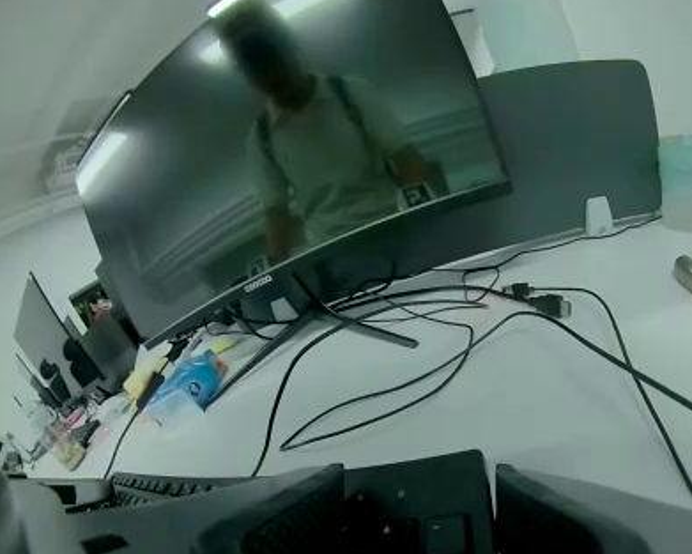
<question>which one is more distant the surface at (439,177) or the curved monitor located at (299,163)
Reply in plain English.</question>
<answer>Between the surface at (439,177) and the curved monitor located at (299,163), the one lying at greater depth is the curved monitor located at (299,163).</answer>
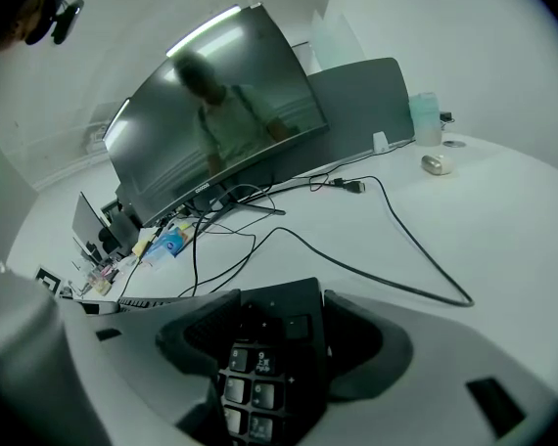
<question>which one is more distant the surface at (266,162) or the surface at (375,208)
Reply in plain English.</question>
<answer>Between the surface at (266,162) and the surface at (375,208), the one lying at greater depth is the surface at (266,162).</answer>
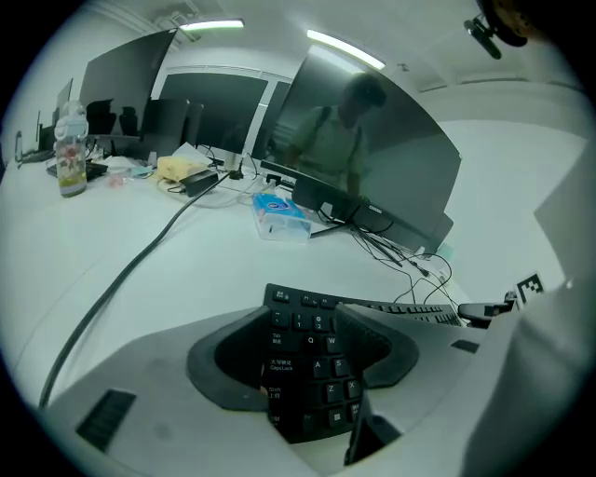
<question>which one is more distant the surface at (271,182) or the surface at (297,111)
Reply in plain English.</question>
<answer>Between the surface at (271,182) and the surface at (297,111), the one lying at greater depth is the surface at (271,182).</answer>
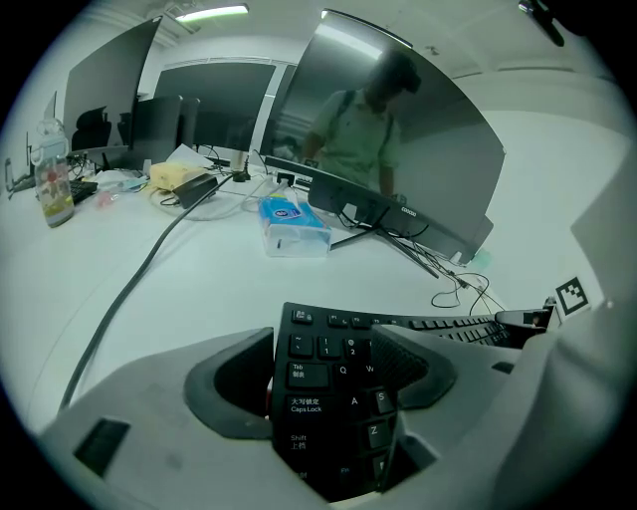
<question>which one is more distant the surface at (348,210) or the surface at (271,159)
Reply in plain English.</question>
<answer>Between the surface at (348,210) and the surface at (271,159), the one lying at greater depth is the surface at (348,210).</answer>
